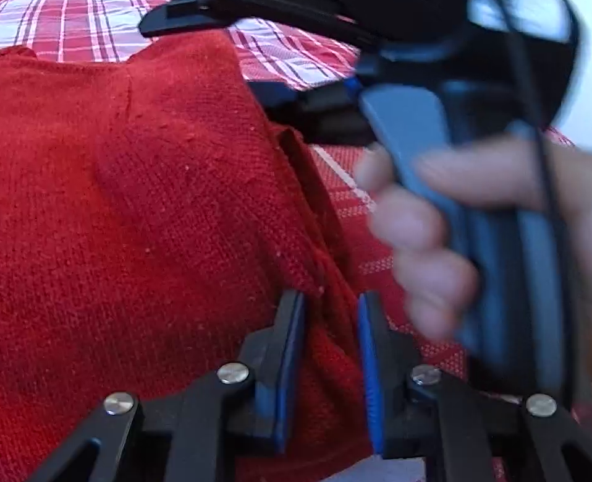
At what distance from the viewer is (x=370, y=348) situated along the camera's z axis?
91 mm

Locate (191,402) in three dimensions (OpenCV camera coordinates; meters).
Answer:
(-0.021, 0.033, 0.069)

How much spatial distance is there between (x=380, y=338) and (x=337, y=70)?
385 mm

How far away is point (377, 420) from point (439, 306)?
0.047 metres

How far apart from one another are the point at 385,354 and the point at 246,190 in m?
0.068

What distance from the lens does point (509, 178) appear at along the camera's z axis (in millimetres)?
96

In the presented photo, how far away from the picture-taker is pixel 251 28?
0.443 meters

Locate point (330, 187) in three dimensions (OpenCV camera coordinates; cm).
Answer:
(2.2, -3.3, 23.3)

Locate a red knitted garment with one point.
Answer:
(84, 255)

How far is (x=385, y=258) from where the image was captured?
7.96 inches

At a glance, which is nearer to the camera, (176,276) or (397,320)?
(176,276)

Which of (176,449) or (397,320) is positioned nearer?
(176,449)

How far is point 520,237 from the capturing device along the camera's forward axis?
0.317 ft

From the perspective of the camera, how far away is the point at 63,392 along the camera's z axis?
85mm

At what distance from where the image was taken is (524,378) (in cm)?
8.8

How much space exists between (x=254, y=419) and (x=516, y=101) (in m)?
0.117

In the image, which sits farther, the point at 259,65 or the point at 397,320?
the point at 259,65

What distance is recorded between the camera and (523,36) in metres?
0.083
